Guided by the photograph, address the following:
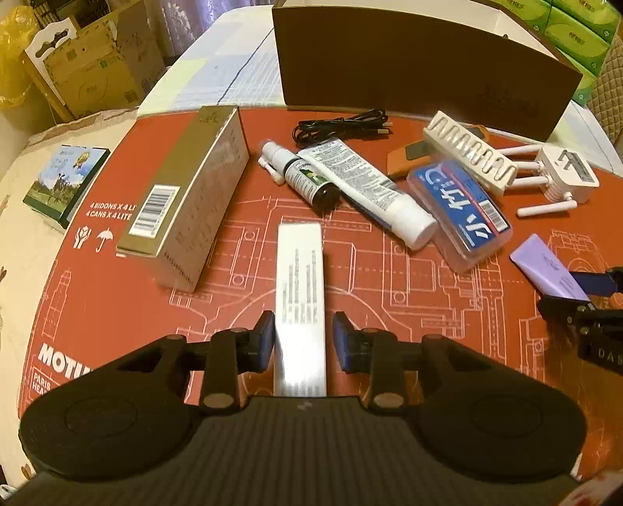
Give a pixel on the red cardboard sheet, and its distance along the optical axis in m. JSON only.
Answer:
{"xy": [389, 311], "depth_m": 0.187}

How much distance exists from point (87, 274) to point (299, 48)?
28.8 cm

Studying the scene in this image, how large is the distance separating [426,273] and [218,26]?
1.956ft

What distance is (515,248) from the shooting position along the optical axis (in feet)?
0.660

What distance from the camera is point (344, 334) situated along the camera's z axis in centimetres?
11.3

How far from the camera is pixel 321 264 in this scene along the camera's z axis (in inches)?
6.22

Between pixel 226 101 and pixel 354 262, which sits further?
pixel 226 101

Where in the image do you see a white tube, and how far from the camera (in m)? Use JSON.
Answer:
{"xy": [373, 194], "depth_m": 0.208}

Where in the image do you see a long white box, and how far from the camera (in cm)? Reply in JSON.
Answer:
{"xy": [300, 295], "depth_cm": 15.0}

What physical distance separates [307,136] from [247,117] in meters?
0.089

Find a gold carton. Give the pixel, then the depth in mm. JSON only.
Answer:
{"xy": [187, 194], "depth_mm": 170}

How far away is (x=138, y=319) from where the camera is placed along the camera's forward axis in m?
0.191

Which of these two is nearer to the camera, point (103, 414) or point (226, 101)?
point (103, 414)

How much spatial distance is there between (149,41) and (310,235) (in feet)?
4.029

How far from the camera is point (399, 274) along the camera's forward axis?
19.9 centimetres

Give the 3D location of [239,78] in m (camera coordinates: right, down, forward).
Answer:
(-0.087, -0.227, 0.334)

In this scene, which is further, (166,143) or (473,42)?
(166,143)

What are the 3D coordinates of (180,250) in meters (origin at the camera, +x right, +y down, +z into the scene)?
(-0.079, 0.002, 0.173)

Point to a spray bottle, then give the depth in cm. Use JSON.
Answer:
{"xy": [300, 175], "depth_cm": 21.7}

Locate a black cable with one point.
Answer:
(343, 127)

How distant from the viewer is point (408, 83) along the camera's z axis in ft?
0.808

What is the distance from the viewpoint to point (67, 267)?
215mm

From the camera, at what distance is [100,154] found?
1.697 feet
